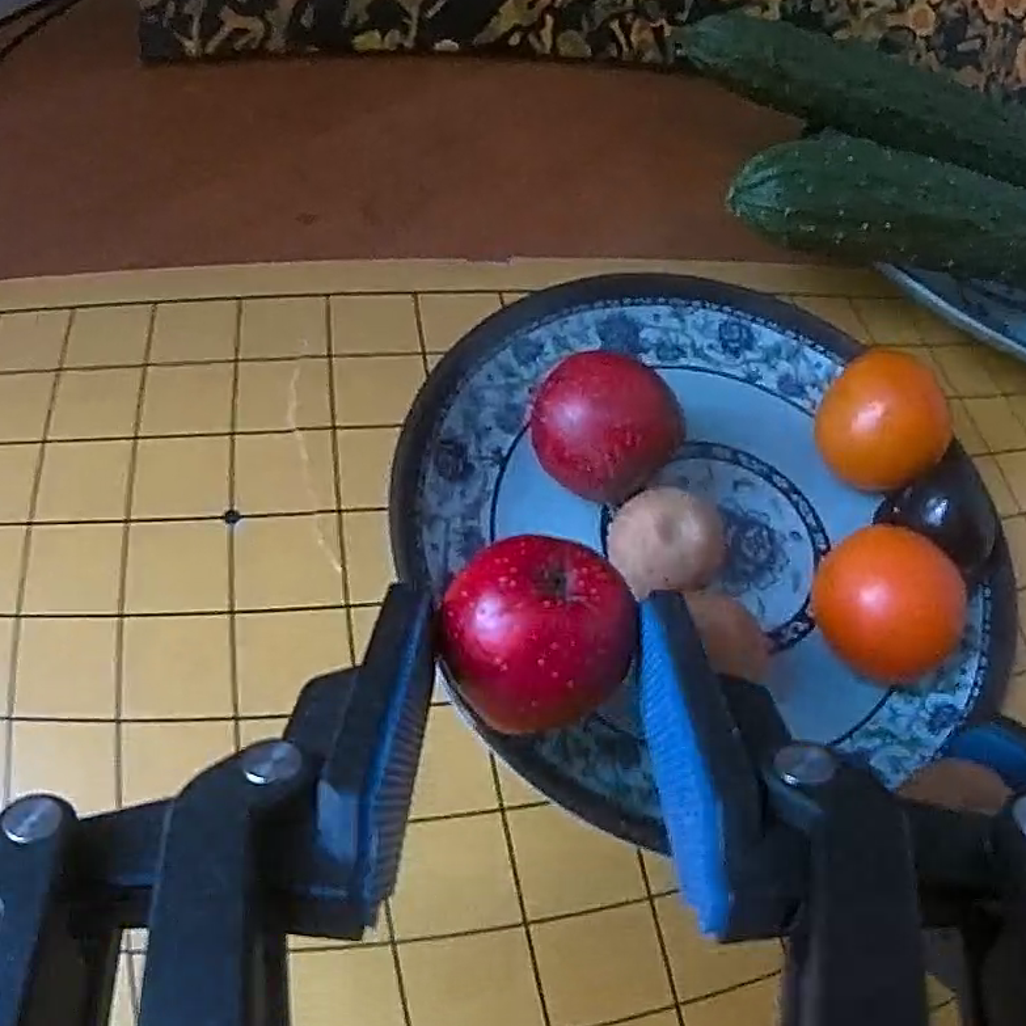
To blur out the part of the fruit plate near (x=746, y=363) for privacy, which half of the image should I blur, right or left?
right

Imagine arms parked at each side of the frame. Which arm, left or right, would need to stretch more to reach the fruit plate near (x=746, y=363)?
left

If the camera were level and pointing due south, would the yellow grid board near (x=127, y=516) be toward the east or west?
east

